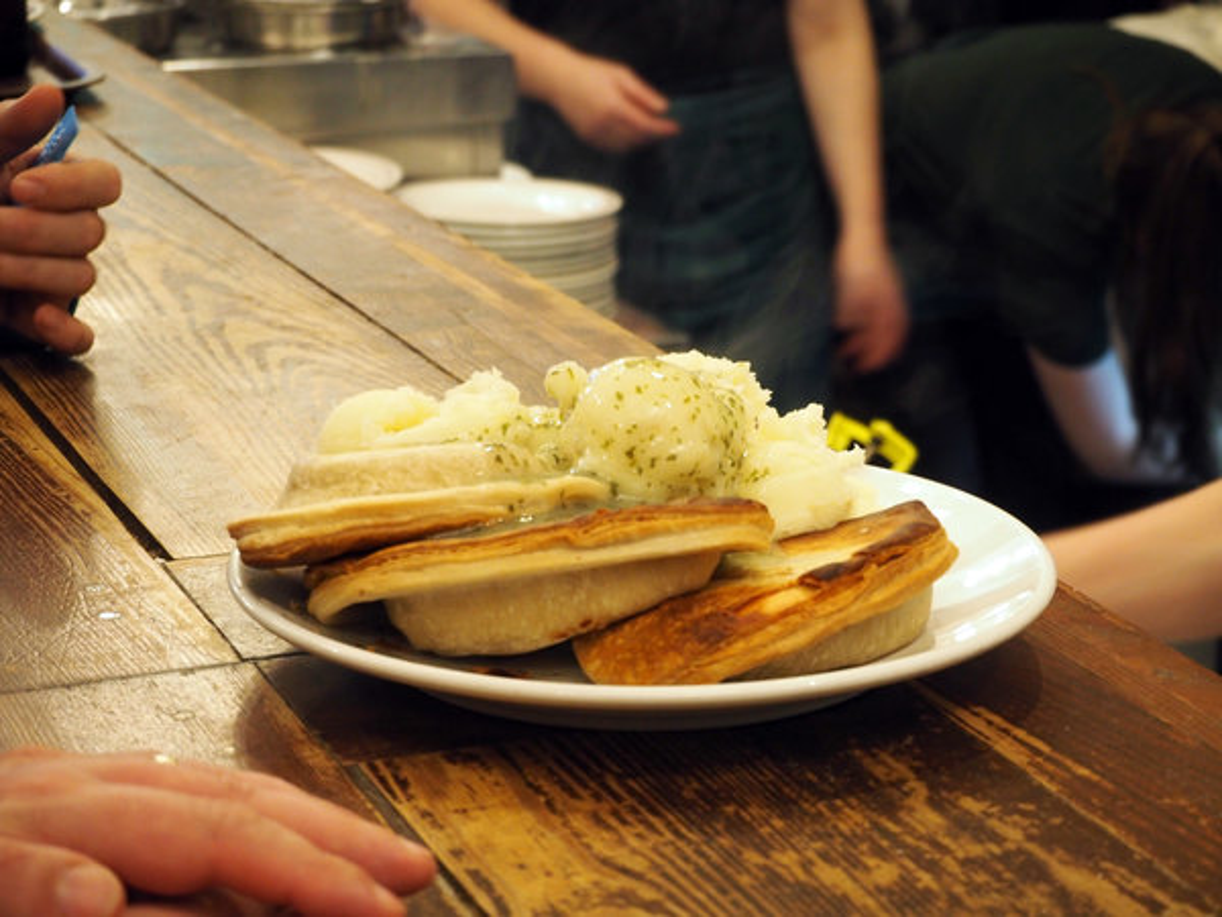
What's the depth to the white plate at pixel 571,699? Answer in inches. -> Around 31.5 inches.
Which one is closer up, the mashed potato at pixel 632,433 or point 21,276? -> The mashed potato at pixel 632,433 is closer to the camera.
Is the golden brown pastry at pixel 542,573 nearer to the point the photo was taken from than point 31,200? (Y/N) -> Y.
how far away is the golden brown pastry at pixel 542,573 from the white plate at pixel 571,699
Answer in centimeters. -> Straight line: 4.0 centimeters.
